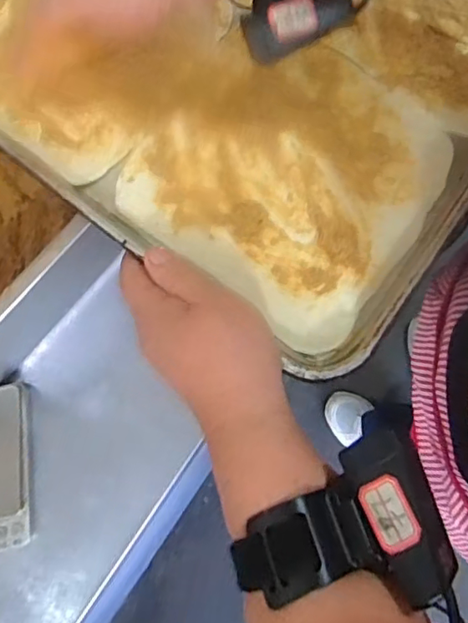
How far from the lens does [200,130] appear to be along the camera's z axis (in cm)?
36.1

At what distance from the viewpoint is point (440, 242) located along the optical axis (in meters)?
0.326

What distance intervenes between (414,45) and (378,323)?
0.209 meters

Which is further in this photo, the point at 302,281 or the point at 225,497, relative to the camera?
the point at 302,281

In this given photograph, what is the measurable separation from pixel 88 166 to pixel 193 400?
17.4cm

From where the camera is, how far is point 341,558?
0.898 ft

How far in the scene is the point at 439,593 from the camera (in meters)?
0.261

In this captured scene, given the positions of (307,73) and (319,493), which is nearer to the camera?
(319,493)

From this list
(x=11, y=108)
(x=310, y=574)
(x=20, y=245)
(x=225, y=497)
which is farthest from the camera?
(x=20, y=245)

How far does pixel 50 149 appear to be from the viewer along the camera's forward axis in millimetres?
374

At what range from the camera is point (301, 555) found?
0.876 feet

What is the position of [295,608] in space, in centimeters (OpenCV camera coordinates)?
(2.8, 12.0, 26.4)

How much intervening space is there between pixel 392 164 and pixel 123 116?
0.623 feet

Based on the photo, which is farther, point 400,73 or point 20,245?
point 20,245

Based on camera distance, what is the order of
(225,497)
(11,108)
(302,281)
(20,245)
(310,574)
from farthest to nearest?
(20,245) > (11,108) > (302,281) > (225,497) > (310,574)

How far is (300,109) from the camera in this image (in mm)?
364

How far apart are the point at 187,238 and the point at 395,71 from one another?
0.632 ft

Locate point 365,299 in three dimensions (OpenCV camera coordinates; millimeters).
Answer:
(83, -10, 343)

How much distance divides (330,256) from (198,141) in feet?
0.392

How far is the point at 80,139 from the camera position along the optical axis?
0.372 m

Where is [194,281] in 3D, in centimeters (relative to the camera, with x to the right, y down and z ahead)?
(-2.1, -2.0, 31.0)

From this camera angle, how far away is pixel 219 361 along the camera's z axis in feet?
0.954

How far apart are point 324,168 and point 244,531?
21.5 cm
